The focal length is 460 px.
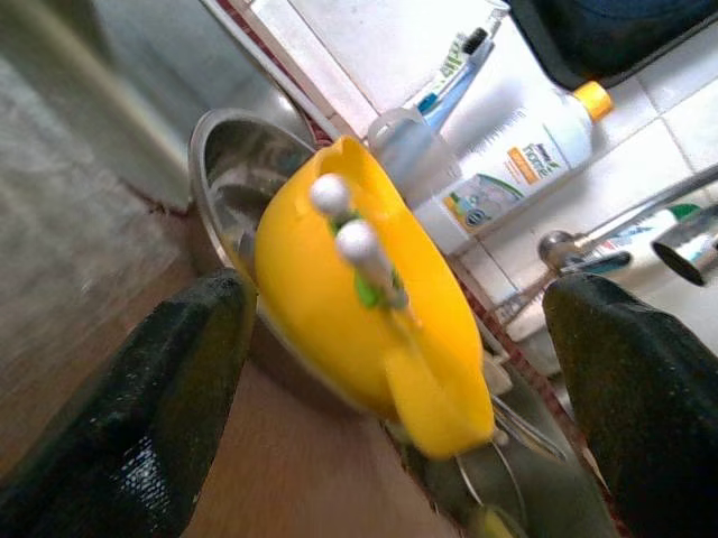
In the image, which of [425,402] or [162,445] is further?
[425,402]

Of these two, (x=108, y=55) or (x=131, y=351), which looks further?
(x=108, y=55)

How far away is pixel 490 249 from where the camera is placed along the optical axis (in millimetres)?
555

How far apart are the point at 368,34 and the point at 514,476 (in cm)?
52.4

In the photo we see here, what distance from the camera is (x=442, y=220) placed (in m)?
0.471

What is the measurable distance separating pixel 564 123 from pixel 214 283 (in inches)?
16.65

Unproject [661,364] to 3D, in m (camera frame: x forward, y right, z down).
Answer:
(0.067, 0.045, 0.015)

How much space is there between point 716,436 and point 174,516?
0.244 feet

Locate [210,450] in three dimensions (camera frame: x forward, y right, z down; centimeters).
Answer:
(7.9, -2.6, 3.3)

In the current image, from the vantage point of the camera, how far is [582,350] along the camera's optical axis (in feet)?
0.293

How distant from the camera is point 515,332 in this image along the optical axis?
527 mm

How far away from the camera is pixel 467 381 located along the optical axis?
0.169 metres

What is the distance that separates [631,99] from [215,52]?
0.424m

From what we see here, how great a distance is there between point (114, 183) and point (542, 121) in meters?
0.401

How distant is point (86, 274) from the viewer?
4.09 inches

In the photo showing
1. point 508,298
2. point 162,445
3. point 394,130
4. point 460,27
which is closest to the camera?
point 162,445

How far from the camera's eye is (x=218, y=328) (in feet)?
0.260

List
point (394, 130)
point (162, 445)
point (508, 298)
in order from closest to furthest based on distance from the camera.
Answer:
1. point (162, 445)
2. point (394, 130)
3. point (508, 298)

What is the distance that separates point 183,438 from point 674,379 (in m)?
0.072

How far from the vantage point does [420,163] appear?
0.423 meters

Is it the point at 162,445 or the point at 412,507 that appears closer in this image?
the point at 162,445

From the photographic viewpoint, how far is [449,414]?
0.139 metres

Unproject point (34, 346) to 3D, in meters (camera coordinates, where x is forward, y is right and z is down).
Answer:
(0.087, -0.062, 0.016)
